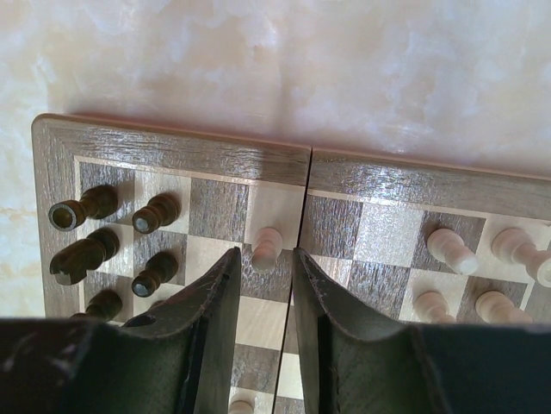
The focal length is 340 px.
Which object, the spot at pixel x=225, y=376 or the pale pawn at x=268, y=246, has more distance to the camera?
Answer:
pale pawn at x=268, y=246
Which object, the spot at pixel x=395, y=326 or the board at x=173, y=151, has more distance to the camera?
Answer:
board at x=173, y=151
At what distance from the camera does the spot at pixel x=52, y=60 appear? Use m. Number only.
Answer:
0.185
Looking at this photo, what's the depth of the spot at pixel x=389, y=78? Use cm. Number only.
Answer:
17.3
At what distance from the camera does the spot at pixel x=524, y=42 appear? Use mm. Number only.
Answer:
164
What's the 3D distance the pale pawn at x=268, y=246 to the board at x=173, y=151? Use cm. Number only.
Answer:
6.6
